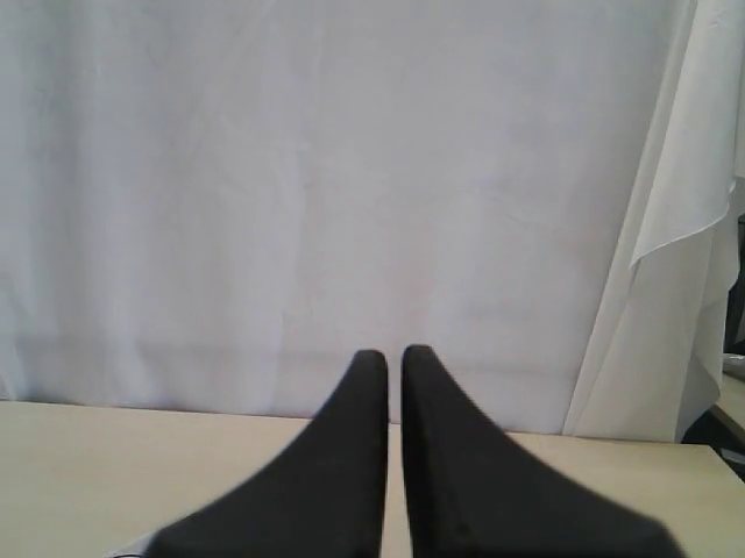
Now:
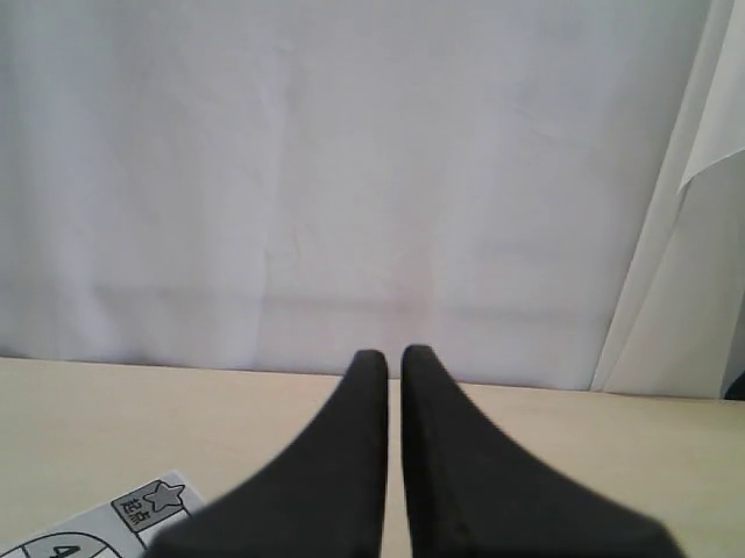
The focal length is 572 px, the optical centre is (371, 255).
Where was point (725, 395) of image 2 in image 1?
[681, 440]
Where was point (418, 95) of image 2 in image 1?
[412, 189]
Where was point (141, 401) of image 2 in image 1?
[176, 443]
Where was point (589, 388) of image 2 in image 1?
[561, 433]
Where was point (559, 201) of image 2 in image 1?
[531, 274]
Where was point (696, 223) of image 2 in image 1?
[646, 294]
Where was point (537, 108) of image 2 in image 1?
[510, 199]
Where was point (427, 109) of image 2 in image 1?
[420, 200]
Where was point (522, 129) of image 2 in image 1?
[498, 216]
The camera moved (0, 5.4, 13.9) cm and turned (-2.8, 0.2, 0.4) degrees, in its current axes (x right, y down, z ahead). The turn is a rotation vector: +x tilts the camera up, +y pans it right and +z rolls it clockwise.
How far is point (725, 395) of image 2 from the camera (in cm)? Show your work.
In image 1: (681, 440)
Lens distortion: small
Without the rotation = (681, 440) rotated by (2.8, -0.2, -0.4) degrees = (675, 407)
Disparity in x = 675 − 725 = -50 px
Pixels from centre = 675 − 371 = 304 px
Depth = (focal length × move right − pixels from centre × move ahead) ÷ disparity = (572 × 0 − 304 × 13.9) ÷ (-50) = (0 − 4225.6) ÷ (-50) = -4225.6 ÷ (-50) = 84.5 cm
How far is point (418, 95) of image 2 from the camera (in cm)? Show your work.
In image 1: (412, 189)
Lens distortion: small
Without the rotation = (412, 189) rotated by (2.8, -0.2, -0.4) degrees = (410, 160)
Disparity in y = 160 − 95 = 65 px
Pixels from centre = 160 − 255 = -95 px
Depth = (focal length × move down − pixels from centre × move ahead) ÷ disparity = (572 × 5.4 − (-95) × 13.9) ÷ 65 = (3088.8 − (-1320.5)) ÷ 65 = 4409.3 ÷ 65 = 67.8 cm
